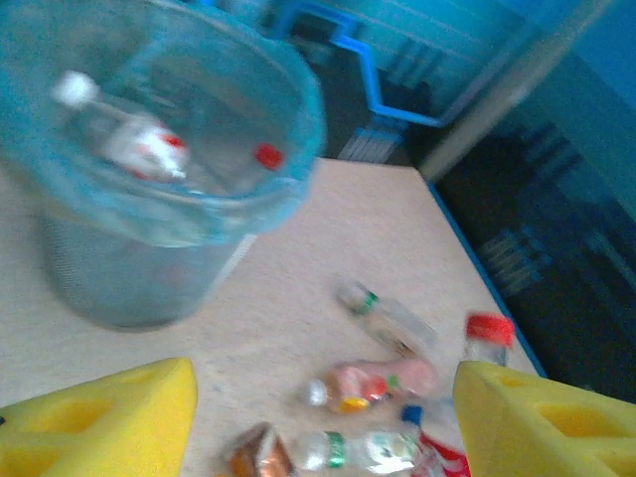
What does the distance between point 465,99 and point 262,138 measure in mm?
580

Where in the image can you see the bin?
[149,179]

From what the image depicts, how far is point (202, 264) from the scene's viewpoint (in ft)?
1.213

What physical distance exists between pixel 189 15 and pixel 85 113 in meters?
0.143

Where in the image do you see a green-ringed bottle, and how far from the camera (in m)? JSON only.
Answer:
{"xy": [389, 318], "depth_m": 0.610}

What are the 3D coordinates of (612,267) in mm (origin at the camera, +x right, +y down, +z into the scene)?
(548, 56, 711)

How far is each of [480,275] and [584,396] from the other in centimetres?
89.3

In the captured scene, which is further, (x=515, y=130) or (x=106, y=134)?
(x=515, y=130)

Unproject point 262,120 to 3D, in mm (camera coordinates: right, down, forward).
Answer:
(-65, -139, 459)

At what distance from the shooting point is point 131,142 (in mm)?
390

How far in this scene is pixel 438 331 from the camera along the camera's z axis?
71.6 centimetres

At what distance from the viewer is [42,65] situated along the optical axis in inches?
12.33

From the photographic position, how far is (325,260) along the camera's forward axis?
68.3 centimetres

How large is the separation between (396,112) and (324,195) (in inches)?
9.21

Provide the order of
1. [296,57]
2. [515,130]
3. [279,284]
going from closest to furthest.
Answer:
[296,57]
[279,284]
[515,130]

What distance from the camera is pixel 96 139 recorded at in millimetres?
394

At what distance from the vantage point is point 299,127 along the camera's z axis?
14.58 inches

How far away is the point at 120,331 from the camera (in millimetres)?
458

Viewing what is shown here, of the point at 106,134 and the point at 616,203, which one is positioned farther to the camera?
the point at 616,203
